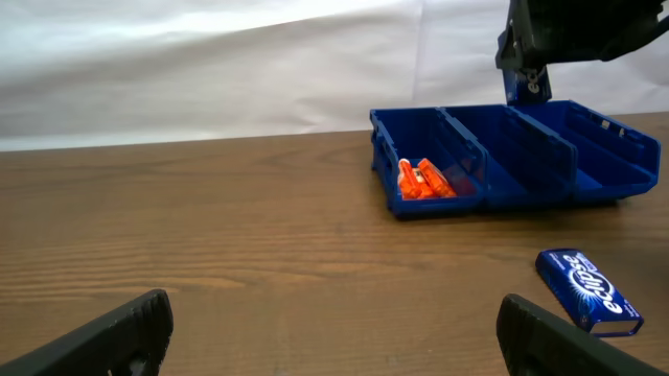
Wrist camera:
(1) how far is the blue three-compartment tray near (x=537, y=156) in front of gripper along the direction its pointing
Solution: 33.2 centimeters
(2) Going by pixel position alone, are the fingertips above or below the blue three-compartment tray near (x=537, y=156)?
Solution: below
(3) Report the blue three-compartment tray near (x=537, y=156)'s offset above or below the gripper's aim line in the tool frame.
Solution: 7.4 centimeters down
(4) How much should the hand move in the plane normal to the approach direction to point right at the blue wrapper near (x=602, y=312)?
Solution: 20.2 centimeters right, 12.4 centimeters down
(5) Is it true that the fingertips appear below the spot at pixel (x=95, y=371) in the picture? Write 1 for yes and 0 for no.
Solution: 0
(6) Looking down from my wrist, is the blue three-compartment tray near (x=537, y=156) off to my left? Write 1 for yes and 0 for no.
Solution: 0
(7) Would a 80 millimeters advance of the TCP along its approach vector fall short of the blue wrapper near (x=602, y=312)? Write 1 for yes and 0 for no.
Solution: 1
